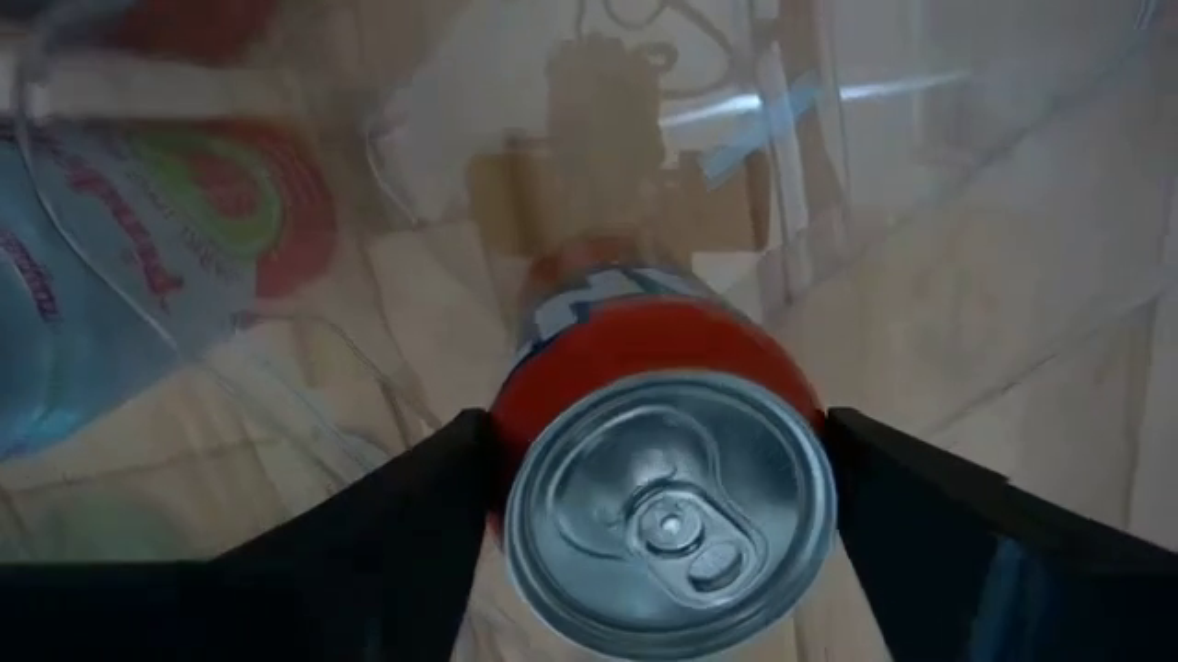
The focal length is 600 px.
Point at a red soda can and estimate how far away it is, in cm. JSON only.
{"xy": [669, 512], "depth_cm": 9.5}
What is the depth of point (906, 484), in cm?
7.7
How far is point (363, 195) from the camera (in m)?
0.207
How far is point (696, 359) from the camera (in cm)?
9.2
